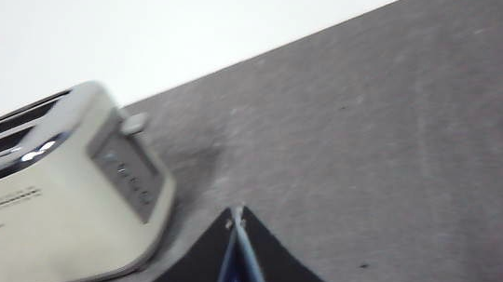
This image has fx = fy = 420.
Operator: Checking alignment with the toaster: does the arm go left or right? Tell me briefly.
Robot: Confirmed: left.
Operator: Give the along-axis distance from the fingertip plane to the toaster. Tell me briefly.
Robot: 0.239m ahead.
